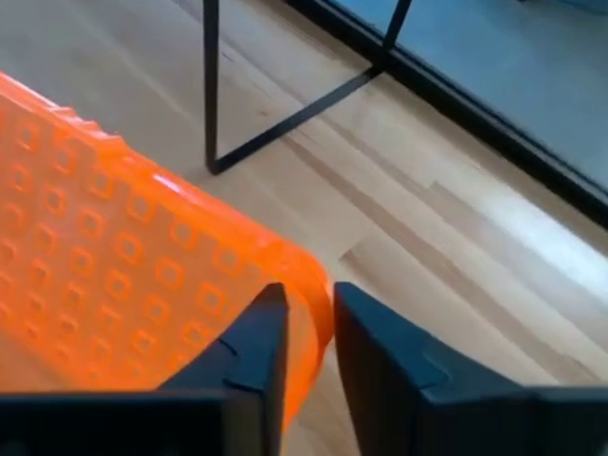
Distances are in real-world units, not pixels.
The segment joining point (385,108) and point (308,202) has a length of 13 cm.
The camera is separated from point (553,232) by 34 cm.
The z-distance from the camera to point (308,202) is 30 cm.
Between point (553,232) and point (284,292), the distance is 31 cm.
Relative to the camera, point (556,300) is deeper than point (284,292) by 21 cm.
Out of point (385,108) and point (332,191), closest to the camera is point (332,191).
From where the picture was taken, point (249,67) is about 37 cm away.
